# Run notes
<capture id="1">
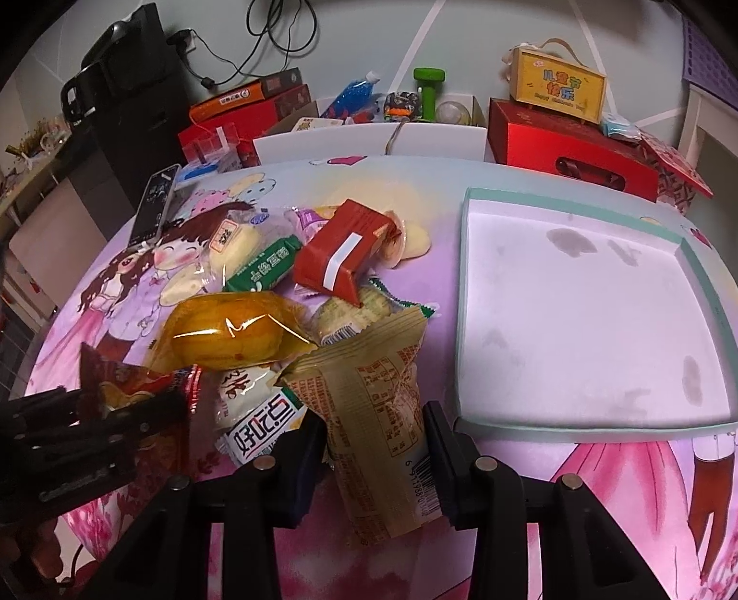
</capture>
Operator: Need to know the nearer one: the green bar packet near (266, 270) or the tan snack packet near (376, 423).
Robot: The tan snack packet
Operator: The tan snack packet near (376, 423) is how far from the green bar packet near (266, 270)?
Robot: 157 mm
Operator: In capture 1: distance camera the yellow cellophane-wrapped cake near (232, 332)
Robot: 153 mm
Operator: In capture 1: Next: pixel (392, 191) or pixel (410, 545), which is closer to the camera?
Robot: Pixel (410, 545)
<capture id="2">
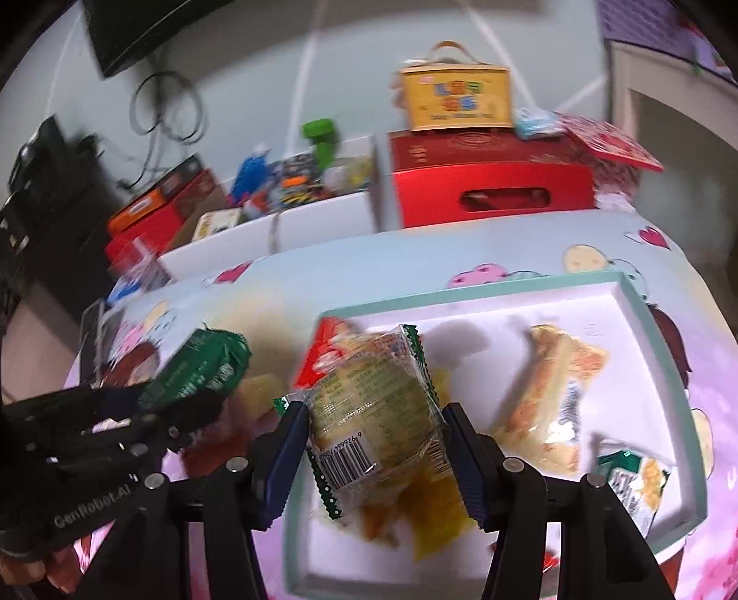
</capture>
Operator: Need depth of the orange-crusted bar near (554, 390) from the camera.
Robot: 147 mm
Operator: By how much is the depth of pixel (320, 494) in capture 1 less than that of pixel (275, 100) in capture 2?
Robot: 392 mm
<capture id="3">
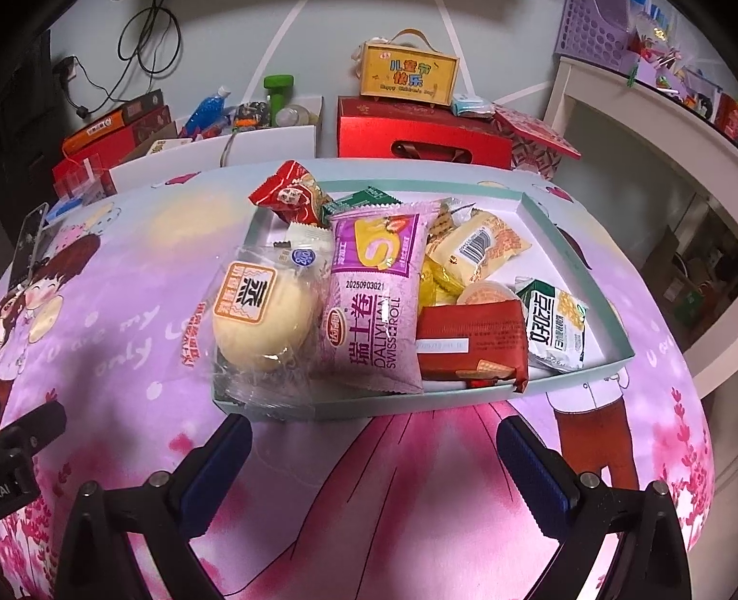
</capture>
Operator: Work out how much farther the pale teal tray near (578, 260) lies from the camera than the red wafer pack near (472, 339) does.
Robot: 80 mm
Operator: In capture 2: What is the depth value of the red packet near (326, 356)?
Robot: 203 mm
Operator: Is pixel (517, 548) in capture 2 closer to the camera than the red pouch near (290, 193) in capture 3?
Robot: Yes
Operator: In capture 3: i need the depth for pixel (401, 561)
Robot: 103 mm
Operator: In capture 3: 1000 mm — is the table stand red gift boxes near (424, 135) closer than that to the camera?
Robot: Yes
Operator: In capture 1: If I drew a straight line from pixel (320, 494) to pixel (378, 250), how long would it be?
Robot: 175 mm
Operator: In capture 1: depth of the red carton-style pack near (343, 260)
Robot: 192 mm
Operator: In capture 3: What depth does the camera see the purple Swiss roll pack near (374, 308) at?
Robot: 139 mm
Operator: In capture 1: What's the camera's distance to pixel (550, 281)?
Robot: 213 mm
